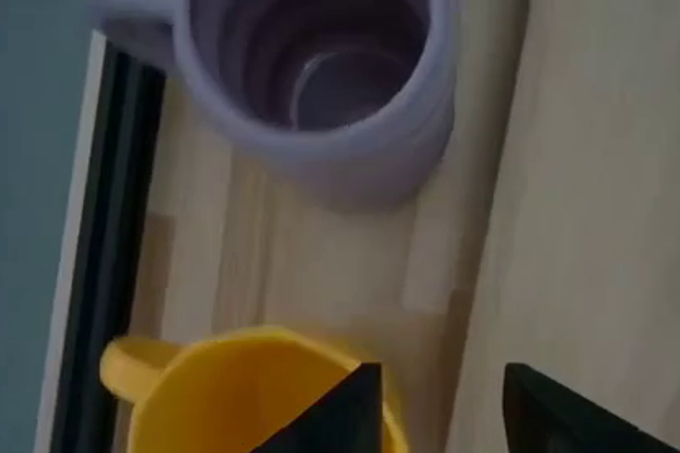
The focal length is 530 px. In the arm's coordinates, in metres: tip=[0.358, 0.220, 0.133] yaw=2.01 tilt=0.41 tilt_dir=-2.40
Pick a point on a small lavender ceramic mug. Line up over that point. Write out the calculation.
Small lavender ceramic mug: pixel (319, 76)
Where the gripper would land: (462, 359)
Offset right in the picture ~ -0.060 m
Offset up in the picture ~ 0.119 m
Picture right, in the arm's axes = (cos(yaw), sin(yaw)) = (cos(2.01), sin(2.01)) = (-0.425, 0.905)
Picture up, in the arm's axes = (-sin(yaw), cos(yaw)) = (-0.905, -0.425)
Move = offset right * picture right + offset up * picture up = -0.060 * (-0.425, 0.905) + 0.119 * (-0.905, -0.425) = (-0.082, -0.105) m
Target = tip + move = (0.358, 0.220) + (-0.082, -0.105) = (0.276, 0.115) m
Length of the move = sqrt((-0.082)**2 + (-0.105)**2) = 0.133 m
Already lined up (within 0.02 m)? 0.133 >= 0.02, so no
